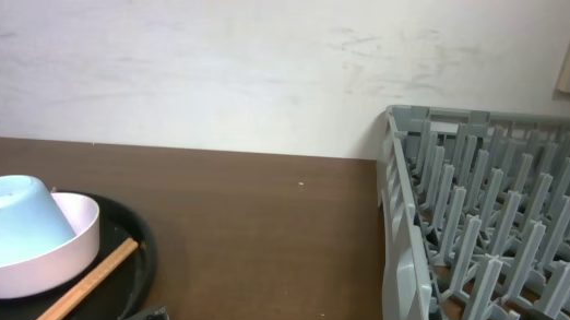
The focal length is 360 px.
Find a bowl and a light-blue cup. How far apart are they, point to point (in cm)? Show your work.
Bowl: at (25, 277), depth ≈ 29.7 cm
Light-blue cup: at (32, 228), depth ≈ 30.4 cm
Difference in the image plane ≈ 4.1 cm
Depth difference = 30.4 − 29.7 = 0.7 cm
Straight-line distance = √(difference in the image plane² + depth difference²) = √(4.1² + 0.7²) = 4.2 cm
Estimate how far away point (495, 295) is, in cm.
34.4
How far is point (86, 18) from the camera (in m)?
0.527
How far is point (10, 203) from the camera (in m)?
0.288
